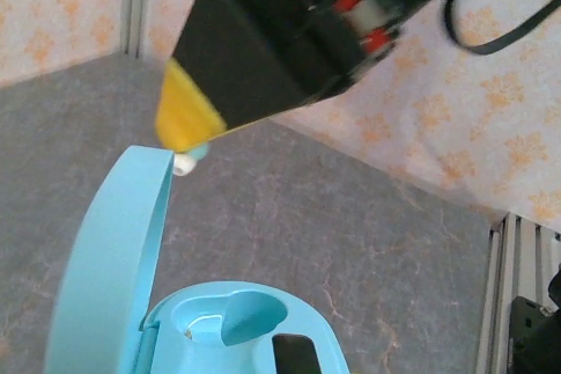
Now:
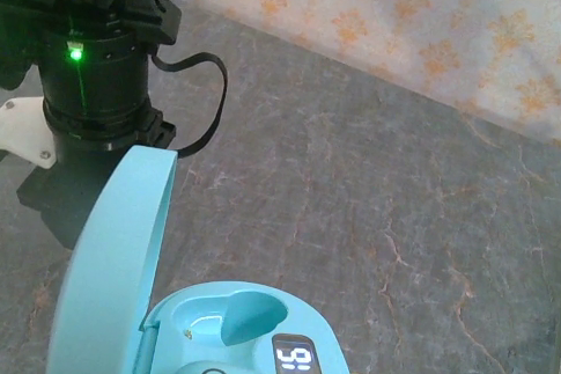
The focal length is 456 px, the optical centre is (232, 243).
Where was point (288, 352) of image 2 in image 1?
moved
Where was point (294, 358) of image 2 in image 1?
moved
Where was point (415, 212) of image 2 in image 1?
[350, 269]
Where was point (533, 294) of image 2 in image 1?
[450, 344]
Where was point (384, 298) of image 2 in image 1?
hidden
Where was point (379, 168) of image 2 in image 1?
[320, 227]
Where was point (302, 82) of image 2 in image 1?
[252, 145]
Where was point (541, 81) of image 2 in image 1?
[459, 154]
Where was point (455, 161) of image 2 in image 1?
[386, 222]
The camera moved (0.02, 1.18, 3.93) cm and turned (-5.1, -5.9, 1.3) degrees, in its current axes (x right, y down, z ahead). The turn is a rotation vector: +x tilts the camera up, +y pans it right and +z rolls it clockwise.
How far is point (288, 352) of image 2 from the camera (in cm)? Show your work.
In image 1: it moved, so can't triangulate
Depth by eye ≈ 8.6 cm
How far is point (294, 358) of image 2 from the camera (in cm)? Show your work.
In image 1: it moved, so can't triangulate
Depth by eye ≈ 8.4 cm
